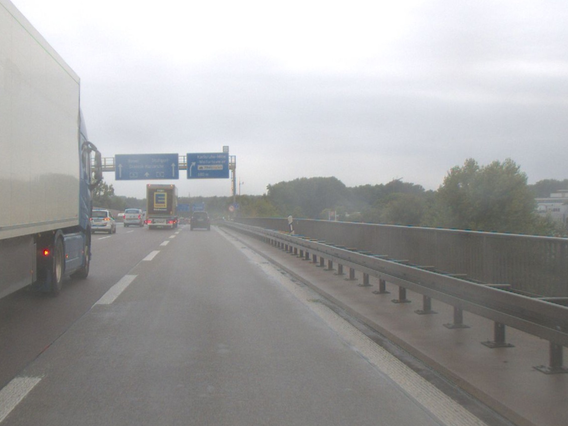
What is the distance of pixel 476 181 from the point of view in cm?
6637

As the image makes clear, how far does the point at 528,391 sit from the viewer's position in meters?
6.22

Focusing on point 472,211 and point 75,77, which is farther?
point 472,211

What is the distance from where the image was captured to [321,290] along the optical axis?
1489 centimetres

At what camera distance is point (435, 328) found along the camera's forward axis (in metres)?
9.34

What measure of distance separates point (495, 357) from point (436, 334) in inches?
49.5

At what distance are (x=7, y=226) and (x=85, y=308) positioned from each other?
2.33 m

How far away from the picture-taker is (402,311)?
1080 cm

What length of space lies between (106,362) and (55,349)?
90 cm

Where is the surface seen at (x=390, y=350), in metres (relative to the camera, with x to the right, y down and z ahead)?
(1.11, 1.37, 8.52)

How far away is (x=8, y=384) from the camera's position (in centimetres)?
647

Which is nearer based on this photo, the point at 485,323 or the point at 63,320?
the point at 485,323

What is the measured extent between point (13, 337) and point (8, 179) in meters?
1.95

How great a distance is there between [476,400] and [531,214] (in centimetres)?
6778

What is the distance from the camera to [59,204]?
13.3 metres

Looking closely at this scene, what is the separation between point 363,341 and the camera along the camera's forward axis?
906 centimetres

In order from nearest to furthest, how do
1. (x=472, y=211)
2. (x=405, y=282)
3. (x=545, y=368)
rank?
(x=545, y=368) < (x=405, y=282) < (x=472, y=211)

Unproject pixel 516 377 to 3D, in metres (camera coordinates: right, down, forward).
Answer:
(1.90, 1.29, 6.74)

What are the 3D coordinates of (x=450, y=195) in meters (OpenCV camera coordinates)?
(13.88, -1.42, 68.46)

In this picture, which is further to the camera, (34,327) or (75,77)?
(75,77)

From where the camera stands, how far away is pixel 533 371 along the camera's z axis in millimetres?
6920

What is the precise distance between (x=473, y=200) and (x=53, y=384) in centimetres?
6182

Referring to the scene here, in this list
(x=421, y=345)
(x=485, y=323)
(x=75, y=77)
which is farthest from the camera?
(x=75, y=77)
